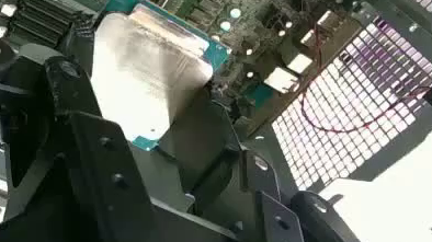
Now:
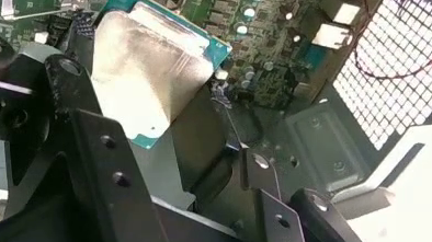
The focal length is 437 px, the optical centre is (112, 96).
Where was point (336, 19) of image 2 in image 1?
[289, 65]
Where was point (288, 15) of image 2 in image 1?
[249, 51]
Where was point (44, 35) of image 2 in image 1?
[11, 8]
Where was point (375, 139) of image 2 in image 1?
[300, 183]
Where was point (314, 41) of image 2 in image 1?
[265, 80]
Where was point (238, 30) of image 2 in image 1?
hidden
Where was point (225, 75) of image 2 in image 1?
hidden
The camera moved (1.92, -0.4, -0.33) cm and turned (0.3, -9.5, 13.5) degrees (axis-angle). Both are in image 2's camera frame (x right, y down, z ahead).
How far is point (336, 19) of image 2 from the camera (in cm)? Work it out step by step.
In image 1: (289, 65)
Lens distortion: small
Corrected for the turn = (289, 65) rotated by (-0.3, 9.5, -13.5) degrees = (366, 12)
Shift in x = 366 - 336 = 30 px
Pixels from centre = 366 - 112 = 254 px
Depth = (focal length * move right - pixels from centre * move ahead) / shift = (437 * 1.92 - 254 * (-0.33)) / 30 = (839.04 - (-83.82)) / 30 = 922.86 / 30 = 30.8 cm
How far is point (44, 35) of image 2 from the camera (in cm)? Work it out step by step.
In image 1: (11, 8)
Lens distortion: small
Corrected for the turn = (11, 8) rotated by (-0.3, 9.5, -13.5) degrees = (68, 30)
Shift in x = 68 - 44 = 24 px
Pixels from centre = 68 - 112 = -44 px
Depth = (focal length * move right - pixels from centre * move ahead) / shift = (437 * 1.92 - (-44) * (-0.33)) / 24 = (839.04 - 14.52) / 24 = 824.52 / 24 = 34.4 cm
